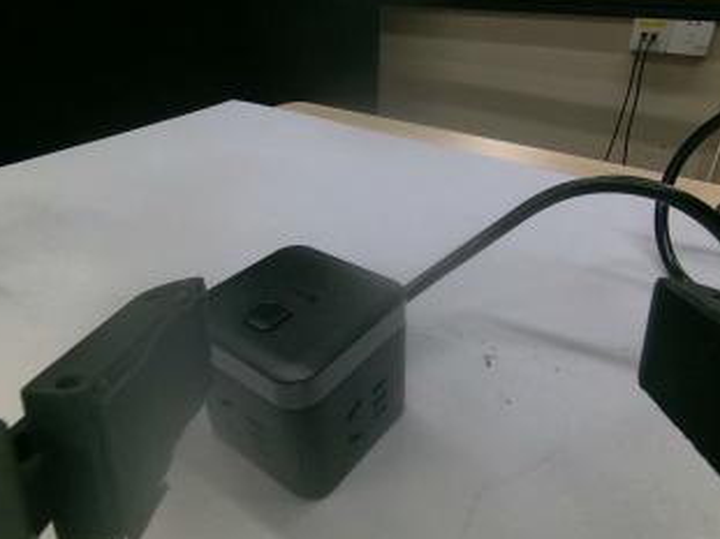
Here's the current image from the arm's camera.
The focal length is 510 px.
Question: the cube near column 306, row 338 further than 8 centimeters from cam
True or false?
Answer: True.

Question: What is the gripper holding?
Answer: Nothing, its jaws are open.

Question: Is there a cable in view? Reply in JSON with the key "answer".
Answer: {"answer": "yes"}

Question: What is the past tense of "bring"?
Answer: The past tense of "bring" is "brought".

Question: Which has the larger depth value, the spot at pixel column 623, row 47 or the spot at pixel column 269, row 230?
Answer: The spot at pixel column 623, row 47.

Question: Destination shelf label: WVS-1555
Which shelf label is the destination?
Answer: The destination shelf label is WVS-1555.

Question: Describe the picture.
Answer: A dark cube-shaped power strip with a cable sits on a white tabletop between two black gripper jaws, with a wall socket in the background.

